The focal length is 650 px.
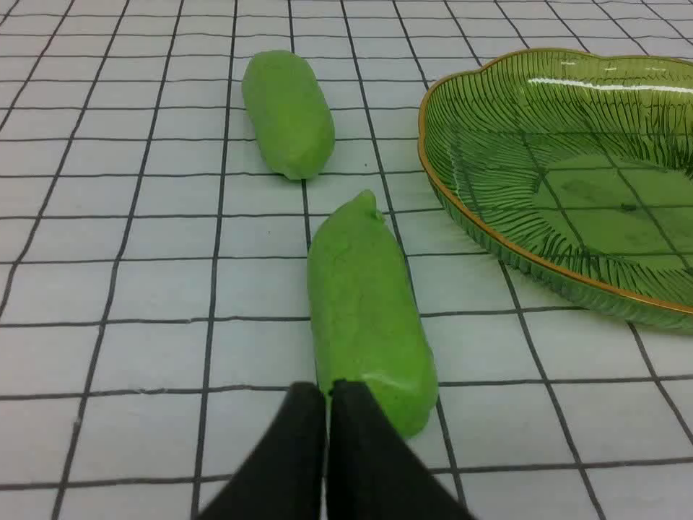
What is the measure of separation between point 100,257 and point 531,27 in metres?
0.434

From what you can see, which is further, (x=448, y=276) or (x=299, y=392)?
(x=448, y=276)

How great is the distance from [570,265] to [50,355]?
0.254 meters

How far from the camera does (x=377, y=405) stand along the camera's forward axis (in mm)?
102

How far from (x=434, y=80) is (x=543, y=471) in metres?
0.321

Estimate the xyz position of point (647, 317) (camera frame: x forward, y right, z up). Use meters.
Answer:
(0.285, 0.127, -0.024)

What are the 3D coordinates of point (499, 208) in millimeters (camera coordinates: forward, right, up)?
(372, 86, 29)

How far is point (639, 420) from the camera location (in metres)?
0.277

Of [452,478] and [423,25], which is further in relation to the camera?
[423,25]

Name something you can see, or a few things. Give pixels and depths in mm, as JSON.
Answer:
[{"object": "green plate", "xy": [500, 130], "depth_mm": 423}]

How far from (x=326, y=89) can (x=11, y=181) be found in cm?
22.1

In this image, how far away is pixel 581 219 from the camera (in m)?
0.371

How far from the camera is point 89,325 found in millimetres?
289

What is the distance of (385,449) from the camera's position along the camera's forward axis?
9.0cm

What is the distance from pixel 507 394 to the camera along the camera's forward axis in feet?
0.922

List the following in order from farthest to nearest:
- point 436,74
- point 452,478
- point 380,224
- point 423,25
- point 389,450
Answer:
1. point 423,25
2. point 436,74
3. point 380,224
4. point 452,478
5. point 389,450

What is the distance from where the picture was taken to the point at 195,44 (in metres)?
0.516

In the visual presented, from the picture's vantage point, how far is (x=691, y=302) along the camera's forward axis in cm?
32.5
